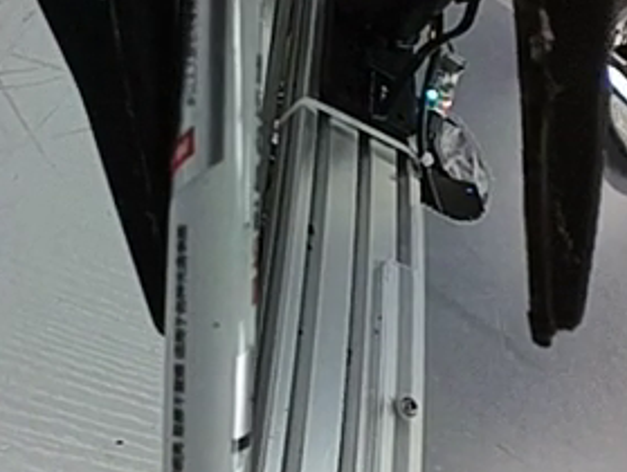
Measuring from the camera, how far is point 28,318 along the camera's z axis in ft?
0.97

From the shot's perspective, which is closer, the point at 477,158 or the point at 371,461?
the point at 371,461

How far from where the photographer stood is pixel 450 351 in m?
0.43

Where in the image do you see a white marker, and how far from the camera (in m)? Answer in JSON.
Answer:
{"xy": [216, 219], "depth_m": 0.083}

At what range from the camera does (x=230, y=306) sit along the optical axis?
83 millimetres

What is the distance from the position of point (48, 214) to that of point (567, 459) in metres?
0.34

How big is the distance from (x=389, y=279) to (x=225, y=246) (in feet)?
1.11

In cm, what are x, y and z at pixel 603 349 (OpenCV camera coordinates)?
(21.2, 8.3, 52.9)

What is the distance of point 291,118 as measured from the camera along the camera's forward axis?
439 mm

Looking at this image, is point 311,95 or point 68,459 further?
point 311,95

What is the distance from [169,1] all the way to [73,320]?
0.23 meters

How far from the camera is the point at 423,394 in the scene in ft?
1.28

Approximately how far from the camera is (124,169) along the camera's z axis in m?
0.09

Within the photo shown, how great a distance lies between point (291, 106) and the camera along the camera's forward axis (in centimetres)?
44.5

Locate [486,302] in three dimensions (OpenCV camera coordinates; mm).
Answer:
(108, 41, 468)

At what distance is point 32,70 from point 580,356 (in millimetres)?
394

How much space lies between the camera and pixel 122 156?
8.9 cm

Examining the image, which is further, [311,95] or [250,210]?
[311,95]
